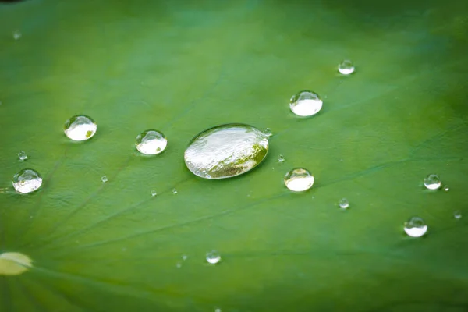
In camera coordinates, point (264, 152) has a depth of 19cm.
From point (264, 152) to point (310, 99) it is 2cm.
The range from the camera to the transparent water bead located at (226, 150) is 19cm.
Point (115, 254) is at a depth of 17cm.
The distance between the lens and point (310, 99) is 20cm.
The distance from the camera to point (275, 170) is 18cm.
